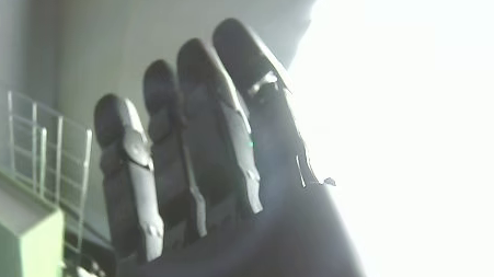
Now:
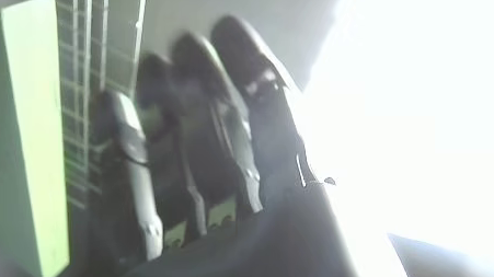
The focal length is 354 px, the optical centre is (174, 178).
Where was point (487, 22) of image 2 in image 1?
[383, 137]
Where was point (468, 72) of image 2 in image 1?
[374, 175]
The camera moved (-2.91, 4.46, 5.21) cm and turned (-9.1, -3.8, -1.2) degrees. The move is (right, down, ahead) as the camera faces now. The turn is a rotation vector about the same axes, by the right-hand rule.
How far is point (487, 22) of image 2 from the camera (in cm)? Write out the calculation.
Match in image 1: (383, 137)
Lens distortion: too large to triangulate
Depth ≈ 33.4 cm
